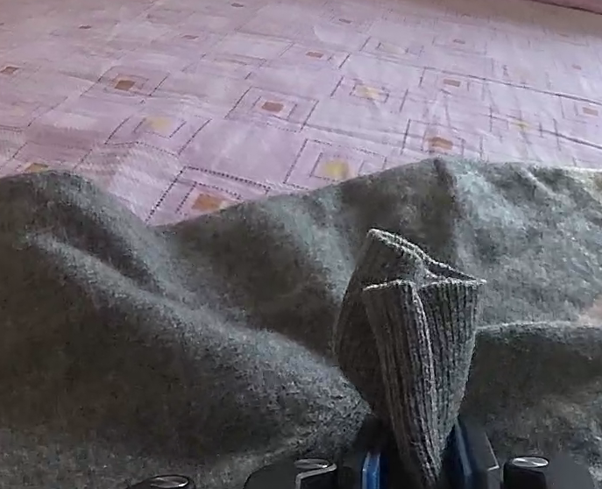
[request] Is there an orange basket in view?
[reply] No
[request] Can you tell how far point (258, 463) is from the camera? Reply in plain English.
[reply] Point (258, 463) sits about 13.9 cm away.
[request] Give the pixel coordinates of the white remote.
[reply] The camera can't see the white remote from here.
